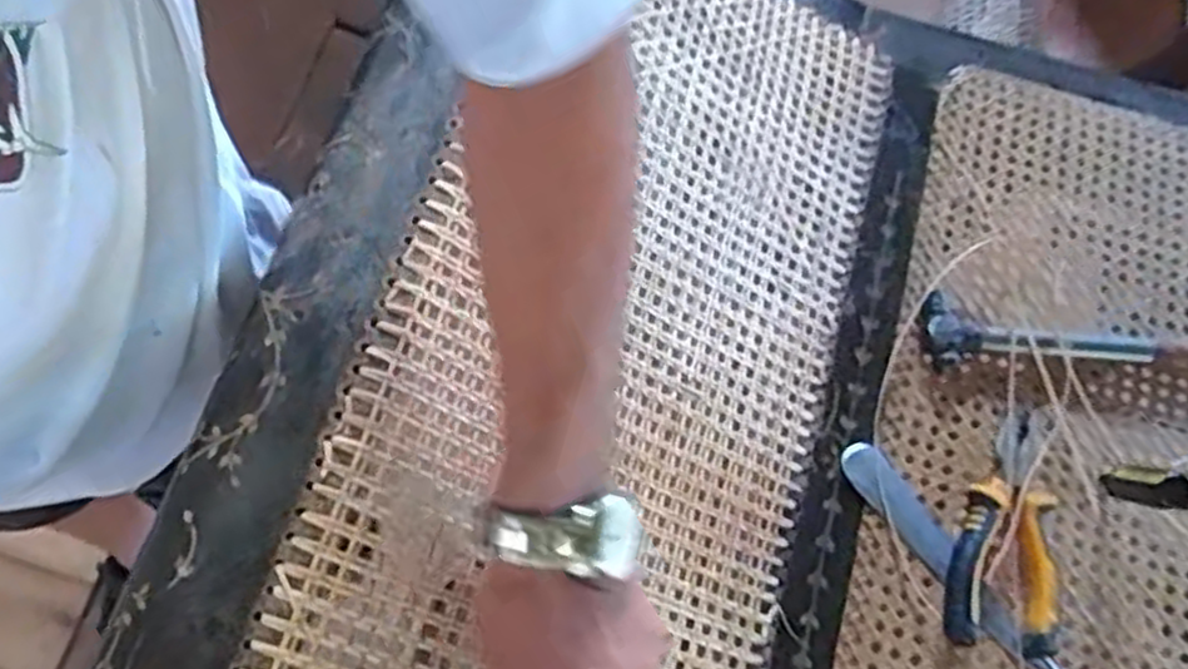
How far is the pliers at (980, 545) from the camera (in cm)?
55.2
